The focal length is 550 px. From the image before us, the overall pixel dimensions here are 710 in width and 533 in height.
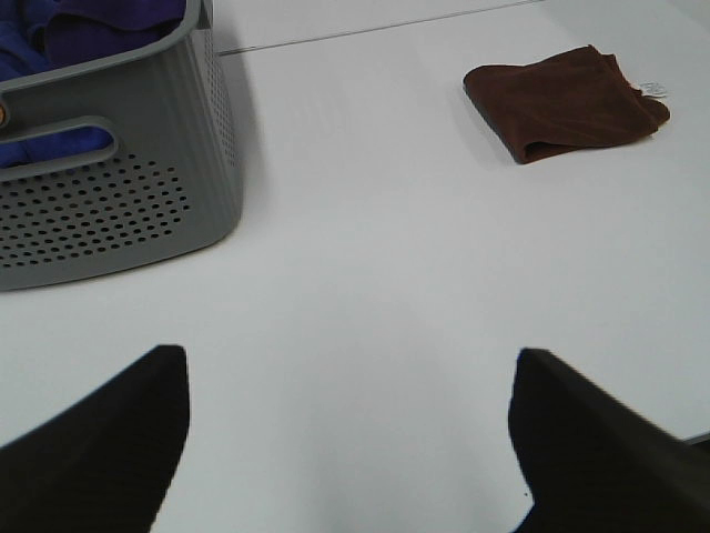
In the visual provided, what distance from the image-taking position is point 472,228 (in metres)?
0.481

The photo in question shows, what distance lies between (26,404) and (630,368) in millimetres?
429

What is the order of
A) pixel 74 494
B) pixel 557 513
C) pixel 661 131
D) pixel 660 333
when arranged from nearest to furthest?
pixel 74 494 → pixel 557 513 → pixel 660 333 → pixel 661 131

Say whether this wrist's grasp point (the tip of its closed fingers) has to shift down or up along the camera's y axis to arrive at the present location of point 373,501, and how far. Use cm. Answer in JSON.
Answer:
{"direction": "down", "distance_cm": 12.8}

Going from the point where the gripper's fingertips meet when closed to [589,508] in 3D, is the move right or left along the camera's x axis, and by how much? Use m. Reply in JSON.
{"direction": "right", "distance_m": 0.038}

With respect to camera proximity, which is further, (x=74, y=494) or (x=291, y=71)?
(x=291, y=71)

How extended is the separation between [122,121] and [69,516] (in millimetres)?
325

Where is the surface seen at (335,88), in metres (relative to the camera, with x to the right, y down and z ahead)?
(-0.020, -0.177, 0.629)

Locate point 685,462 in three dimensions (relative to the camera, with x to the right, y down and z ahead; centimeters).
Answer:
(4.6, 3.1, 7.7)

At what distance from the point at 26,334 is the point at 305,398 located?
9.06 inches

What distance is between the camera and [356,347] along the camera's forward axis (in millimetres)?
409

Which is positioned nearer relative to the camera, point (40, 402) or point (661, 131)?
point (40, 402)

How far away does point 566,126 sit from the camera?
561mm

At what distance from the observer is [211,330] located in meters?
0.426

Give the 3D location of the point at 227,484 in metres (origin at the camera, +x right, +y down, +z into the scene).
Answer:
(-0.079, 0.154, 0.350)

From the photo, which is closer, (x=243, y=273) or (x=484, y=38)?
(x=243, y=273)

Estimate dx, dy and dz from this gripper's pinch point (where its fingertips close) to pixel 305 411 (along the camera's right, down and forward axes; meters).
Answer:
(-0.033, 0.085, 0.258)

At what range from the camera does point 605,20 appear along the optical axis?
2.281 ft

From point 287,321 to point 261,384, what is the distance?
55mm

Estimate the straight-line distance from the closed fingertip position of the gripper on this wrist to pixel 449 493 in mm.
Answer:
258

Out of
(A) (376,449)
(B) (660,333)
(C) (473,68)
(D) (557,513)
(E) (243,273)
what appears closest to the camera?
(D) (557,513)

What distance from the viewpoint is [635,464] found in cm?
7.6

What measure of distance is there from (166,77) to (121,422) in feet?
0.994

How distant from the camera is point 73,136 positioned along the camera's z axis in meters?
0.355

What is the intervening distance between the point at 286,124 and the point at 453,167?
0.186 m

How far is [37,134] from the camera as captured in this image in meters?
0.336

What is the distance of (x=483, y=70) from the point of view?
625mm
